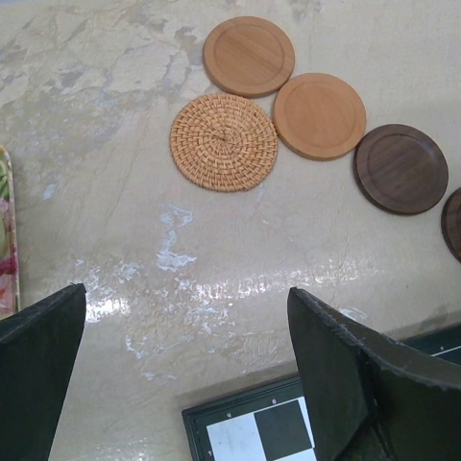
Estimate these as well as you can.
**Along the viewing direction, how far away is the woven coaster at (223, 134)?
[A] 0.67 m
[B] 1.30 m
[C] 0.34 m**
C

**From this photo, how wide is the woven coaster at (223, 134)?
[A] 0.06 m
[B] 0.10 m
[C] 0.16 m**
B

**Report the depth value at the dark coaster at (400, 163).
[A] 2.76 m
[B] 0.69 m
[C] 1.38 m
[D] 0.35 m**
D

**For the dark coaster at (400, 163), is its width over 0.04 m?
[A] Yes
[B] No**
A

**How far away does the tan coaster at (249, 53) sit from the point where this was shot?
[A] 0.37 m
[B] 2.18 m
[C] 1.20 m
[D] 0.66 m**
A

